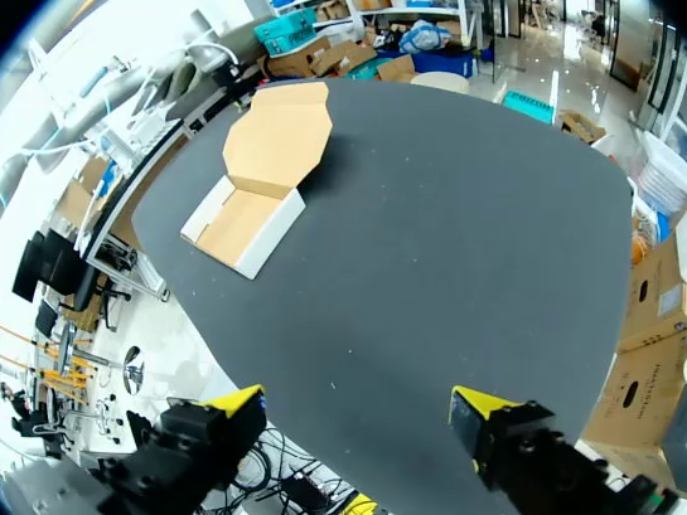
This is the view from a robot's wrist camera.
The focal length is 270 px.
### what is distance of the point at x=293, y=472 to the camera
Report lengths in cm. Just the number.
73.7

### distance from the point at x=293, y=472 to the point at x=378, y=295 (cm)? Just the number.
90.3

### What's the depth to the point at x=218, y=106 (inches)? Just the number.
72.3

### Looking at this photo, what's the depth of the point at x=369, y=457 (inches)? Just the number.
8.6

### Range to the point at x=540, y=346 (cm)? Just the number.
21.9

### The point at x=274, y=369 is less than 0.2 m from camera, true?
No

